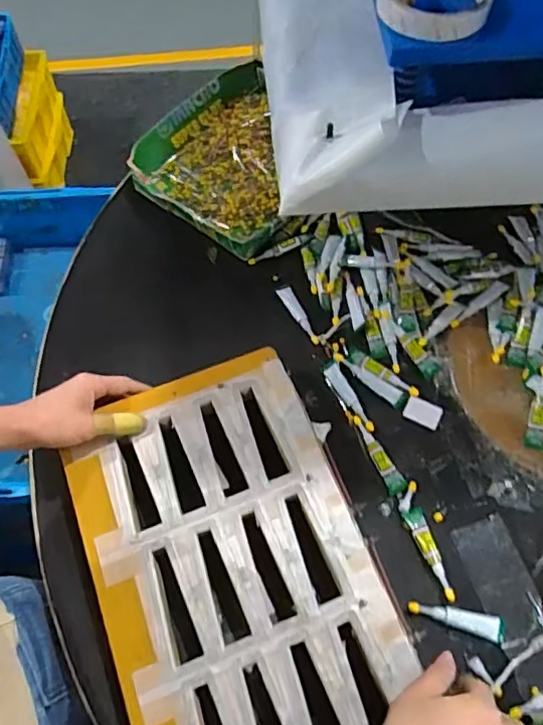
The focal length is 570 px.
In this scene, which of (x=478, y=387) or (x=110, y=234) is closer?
(x=478, y=387)

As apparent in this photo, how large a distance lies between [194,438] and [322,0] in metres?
0.470

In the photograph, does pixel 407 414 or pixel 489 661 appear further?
pixel 407 414

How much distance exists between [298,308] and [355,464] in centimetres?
18.6

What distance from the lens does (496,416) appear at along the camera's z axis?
0.597 meters

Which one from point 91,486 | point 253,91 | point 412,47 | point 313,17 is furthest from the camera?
point 253,91

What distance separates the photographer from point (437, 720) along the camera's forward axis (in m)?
0.377

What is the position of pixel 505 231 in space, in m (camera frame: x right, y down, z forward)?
(0.287, -0.161, 0.710)

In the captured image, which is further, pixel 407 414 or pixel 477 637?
pixel 407 414

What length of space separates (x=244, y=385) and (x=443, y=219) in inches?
13.47

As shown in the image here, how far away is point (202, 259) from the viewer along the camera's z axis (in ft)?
2.264

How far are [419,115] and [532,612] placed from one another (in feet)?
1.493

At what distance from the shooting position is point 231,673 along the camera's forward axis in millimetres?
456

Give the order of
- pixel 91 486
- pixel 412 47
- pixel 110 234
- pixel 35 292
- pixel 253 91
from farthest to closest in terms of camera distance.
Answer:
pixel 35 292 → pixel 253 91 → pixel 110 234 → pixel 91 486 → pixel 412 47

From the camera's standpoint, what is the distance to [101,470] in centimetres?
51.8

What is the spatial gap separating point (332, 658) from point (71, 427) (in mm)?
295

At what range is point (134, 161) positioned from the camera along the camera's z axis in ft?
2.292

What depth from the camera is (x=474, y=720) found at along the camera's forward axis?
0.377 meters

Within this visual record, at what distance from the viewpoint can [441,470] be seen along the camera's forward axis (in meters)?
0.572

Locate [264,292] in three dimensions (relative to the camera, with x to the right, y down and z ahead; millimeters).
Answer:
(-8, -82, 661)

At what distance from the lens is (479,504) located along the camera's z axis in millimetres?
557

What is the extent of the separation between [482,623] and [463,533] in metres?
0.079

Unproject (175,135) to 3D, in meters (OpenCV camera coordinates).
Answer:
(-0.128, -0.301, 0.752)
